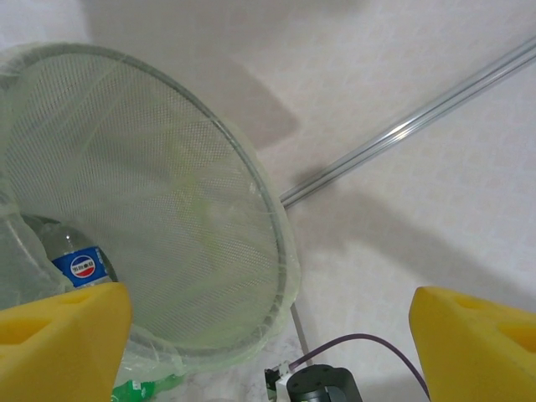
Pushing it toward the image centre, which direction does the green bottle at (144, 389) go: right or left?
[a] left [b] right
b
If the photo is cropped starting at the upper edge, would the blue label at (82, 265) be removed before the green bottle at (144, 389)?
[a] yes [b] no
a
